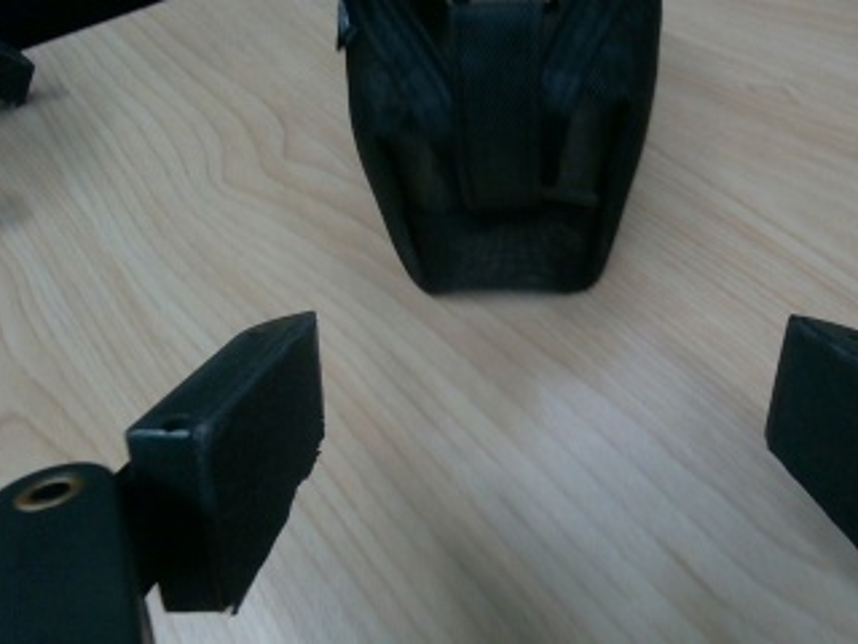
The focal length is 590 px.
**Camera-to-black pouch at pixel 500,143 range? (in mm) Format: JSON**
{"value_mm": 128}

